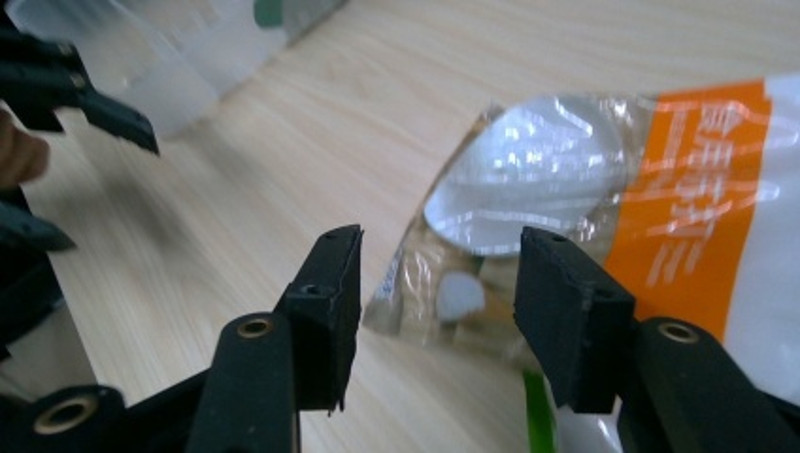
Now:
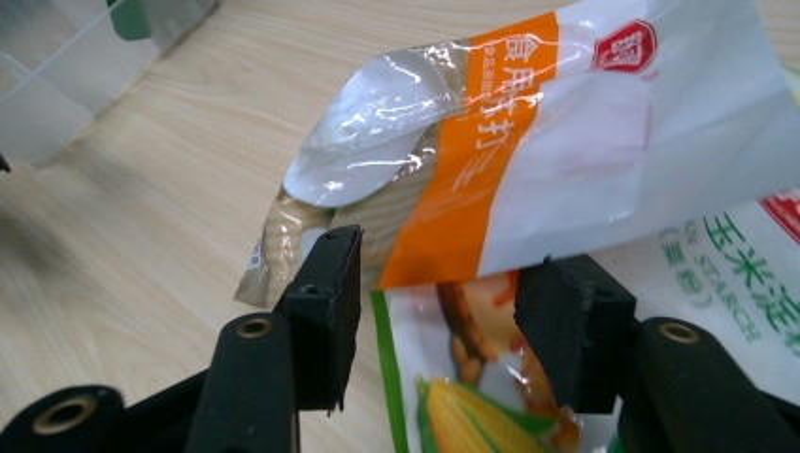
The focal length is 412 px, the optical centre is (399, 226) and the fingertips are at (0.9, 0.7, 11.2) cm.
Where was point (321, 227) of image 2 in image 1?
[467, 272]
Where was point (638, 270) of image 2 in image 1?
out of view
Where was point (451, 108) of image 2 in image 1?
[624, 169]
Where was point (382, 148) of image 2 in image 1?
[544, 202]
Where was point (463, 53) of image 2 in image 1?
[646, 113]
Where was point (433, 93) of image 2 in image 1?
[603, 148]
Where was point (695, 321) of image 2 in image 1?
out of view
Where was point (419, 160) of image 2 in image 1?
[593, 227]
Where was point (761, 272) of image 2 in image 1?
out of view
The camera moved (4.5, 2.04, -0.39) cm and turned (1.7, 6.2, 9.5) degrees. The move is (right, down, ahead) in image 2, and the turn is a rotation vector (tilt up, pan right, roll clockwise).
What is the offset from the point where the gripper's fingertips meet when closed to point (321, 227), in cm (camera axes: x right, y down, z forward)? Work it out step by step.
In image 1: (467, 272)
Lens distortion: small
With the camera's turn undone = (467, 272) rotated by (-1.7, -6.2, -9.5) degrees = (430, 276)
Disparity in x = 430 - 321 = 109 px
Pixels from centre = 430 - 399 = 31 px
Depth = (focal length * move right - pixels from centre * move ahead) / disparity = (412 * 4.5 - 31 * (-0.39)) / 109 = (1854 - (-12.09)) / 109 = 1866.09 / 109 = 17.1 cm
Right of the camera = (x - centre x) * depth / focal length = (321 - 399) * 17.1 / 412 = -3.2 cm
Down from the camera = (y - centre y) * depth / focal length = (227 - 226) * 17.1 / 412 = 0.0 cm
Offset = (right, down, depth) - fingertips = (-3.2, 0.0, 17.1) - (0.9, 0.7, 11.2) = (-4.1, -0.7, 5.9) cm
Between the fingers? no
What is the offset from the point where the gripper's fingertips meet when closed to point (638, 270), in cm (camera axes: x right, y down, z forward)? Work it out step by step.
In image 1: out of view, so can't triangulate
Depth by eye: about 11.0 cm
Right of the camera = (x - centre x) * depth / focal length = (638 - 399) * 11.0 / 412 = 6.4 cm
Down from the camera = (y - centre y) * depth / focal length = (270 - 226) * 11.0 / 412 = 1.2 cm
Offset = (right, down, depth) - fingertips = (6.4, 1.2, 11.0) - (0.9, 0.7, 11.2) = (5.5, 0.5, -0.2) cm
Between the fingers? no
